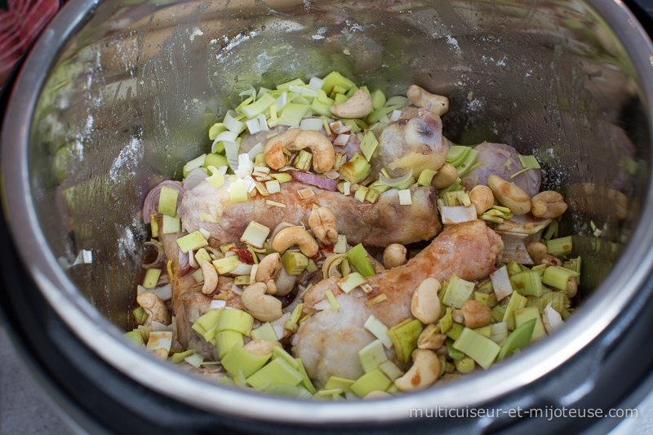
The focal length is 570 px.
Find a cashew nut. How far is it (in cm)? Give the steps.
Location: (316, 148)
Endpoints: (297, 135), (333, 163)
Span in the image = sqrt((333 - 297)^2 + (163 - 135)^2) = 46 px
True span ≈ 2.4 cm
Depth = focal length * true span / span in the image = 570 * 2.4 / 46 = 29.7 cm
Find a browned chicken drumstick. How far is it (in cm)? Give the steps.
Location: (399, 286)
Endpoints: (298, 356), (492, 230)
Span in the image = sqrt((492 - 298)^2 + (356 - 230)^2) = 231 px
True span ≈ 10.3 cm
Depth = focal length * true span / span in the image = 570 * 10.3 / 231 = 25.4 cm
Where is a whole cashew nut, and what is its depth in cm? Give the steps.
Location: (295, 239)
Endpoints: (274, 237), (317, 245)
Span in the image = sqrt((317 - 274)^2 + (245 - 237)^2) = 44 px
True span ≈ 2.1 cm
Depth = focal length * true span / span in the image = 570 * 2.1 / 44 = 27.2 cm
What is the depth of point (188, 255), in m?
0.289
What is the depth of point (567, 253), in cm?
28.8
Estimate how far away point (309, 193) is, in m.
0.293
